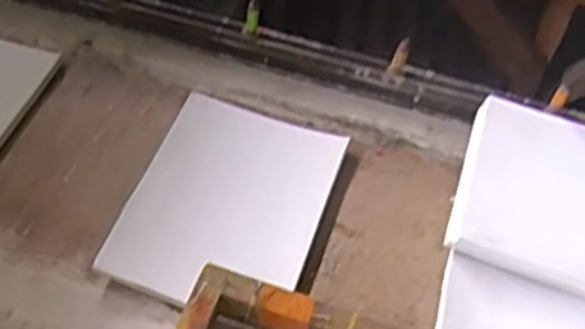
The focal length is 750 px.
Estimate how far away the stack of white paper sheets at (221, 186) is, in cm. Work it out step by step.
Endpoints: (252, 110), (181, 305)
Physical size ≈ 22.6 cm
Apparent size = √((252 − 181)² + (305 − 110)²) = 208 px
Distance = focal length × physical size ÷ apparent size = 750 × 22.6 ÷ 208 = 81.5 cm
